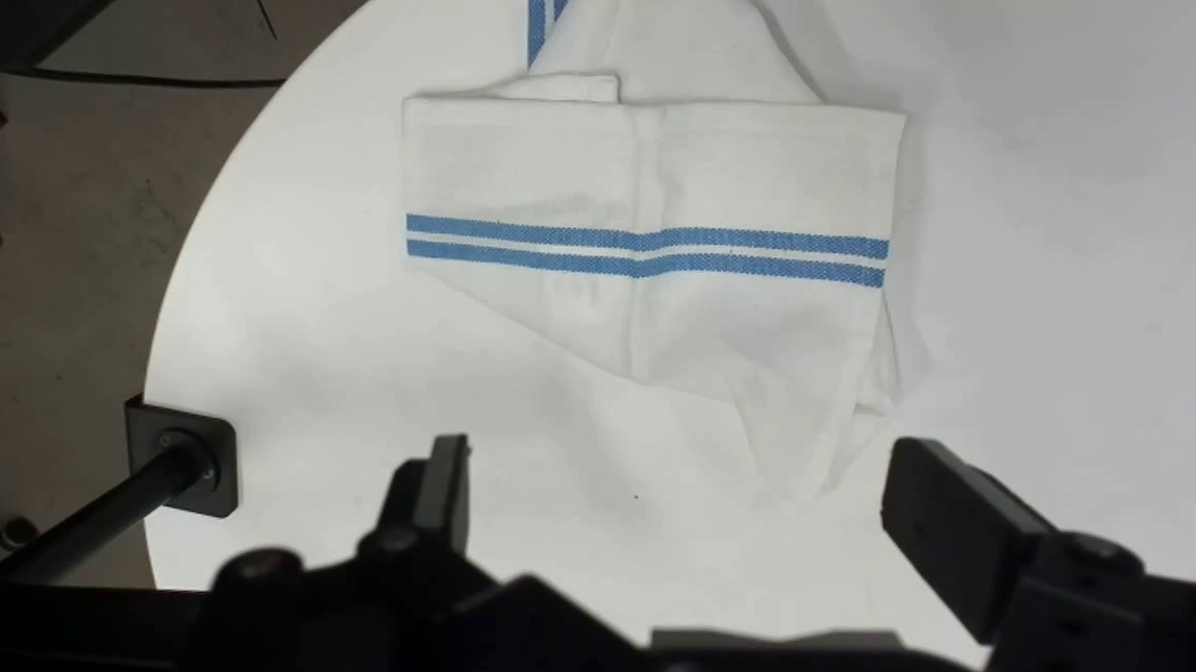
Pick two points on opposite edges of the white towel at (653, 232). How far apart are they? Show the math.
True span ≈ 19.7 cm
Endpoints: (576, 354), (773, 45)
Apparent span = √((773 - 576)² + (354 - 45)²) = 366 px
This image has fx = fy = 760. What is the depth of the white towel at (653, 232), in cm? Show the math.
Distance = focal length × true span / apparent span = 760 × 19.7 / 366 = 40.9 cm
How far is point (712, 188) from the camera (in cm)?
40.8
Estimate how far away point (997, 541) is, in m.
0.127
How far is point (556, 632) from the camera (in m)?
0.089
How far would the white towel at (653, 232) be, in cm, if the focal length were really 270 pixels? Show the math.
Distance = focal length × true span / apparent span = 270 × 19.7 / 366 = 14.5 cm
